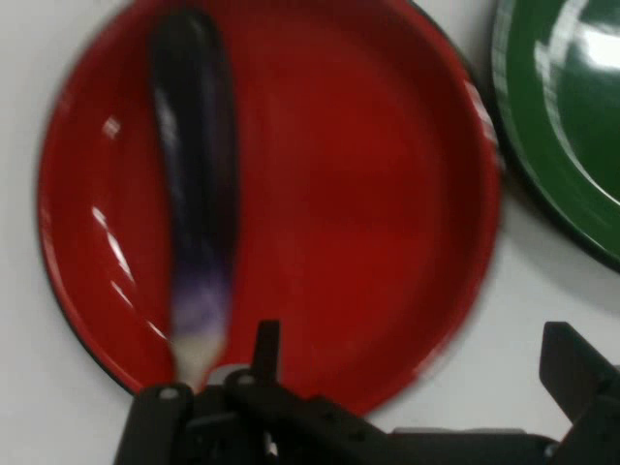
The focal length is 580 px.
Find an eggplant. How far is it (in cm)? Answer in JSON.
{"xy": [195, 193], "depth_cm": 30.7}
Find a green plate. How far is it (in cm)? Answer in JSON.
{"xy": [562, 116], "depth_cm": 30.7}
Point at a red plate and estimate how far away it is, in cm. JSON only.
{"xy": [367, 193], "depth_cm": 32.2}
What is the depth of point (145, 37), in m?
0.326
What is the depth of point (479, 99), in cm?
29.6
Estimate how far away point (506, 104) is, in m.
0.302
